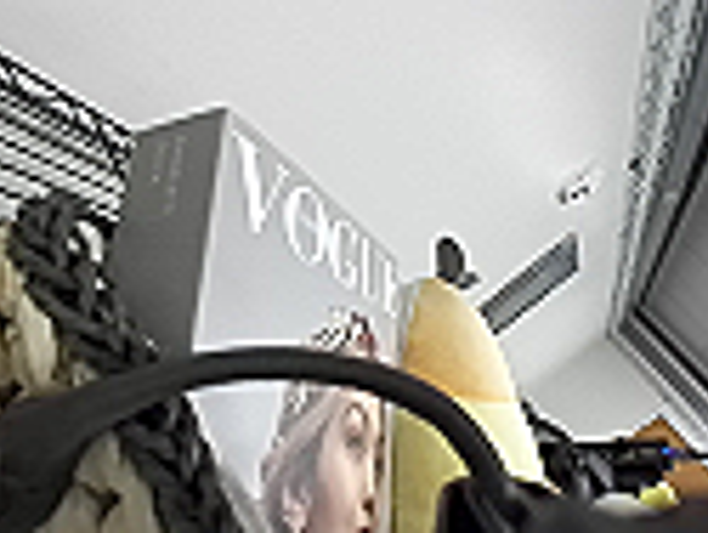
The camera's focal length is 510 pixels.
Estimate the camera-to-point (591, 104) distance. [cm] The depth is 110.3 centimetres.
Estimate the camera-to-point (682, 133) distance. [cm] The depth is 135.6 centimetres.
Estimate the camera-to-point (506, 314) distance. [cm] The depth is 199.3 centimetres.
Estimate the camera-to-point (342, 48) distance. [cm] The depth is 67.5 centimetres.
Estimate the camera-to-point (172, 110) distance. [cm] The depth is 63.4 centimetres.
